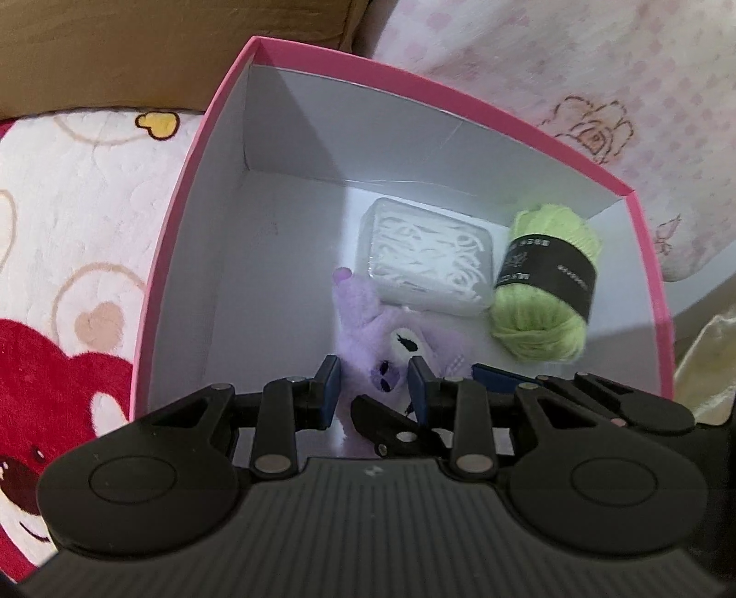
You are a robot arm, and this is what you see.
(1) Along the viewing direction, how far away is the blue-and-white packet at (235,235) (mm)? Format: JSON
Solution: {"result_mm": null}
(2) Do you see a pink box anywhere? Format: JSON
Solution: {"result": true}
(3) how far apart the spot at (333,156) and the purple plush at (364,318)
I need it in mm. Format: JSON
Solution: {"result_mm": 110}
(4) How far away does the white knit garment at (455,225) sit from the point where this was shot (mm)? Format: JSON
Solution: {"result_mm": null}
